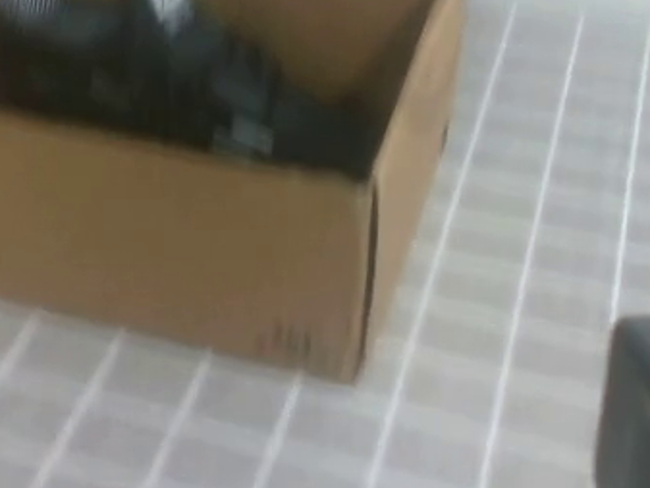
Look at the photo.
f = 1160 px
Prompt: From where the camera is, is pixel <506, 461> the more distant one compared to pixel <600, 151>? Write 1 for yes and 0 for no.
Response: 0

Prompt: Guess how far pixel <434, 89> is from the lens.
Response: 62.0 centimetres

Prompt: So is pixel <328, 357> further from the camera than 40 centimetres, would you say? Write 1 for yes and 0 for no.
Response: 1

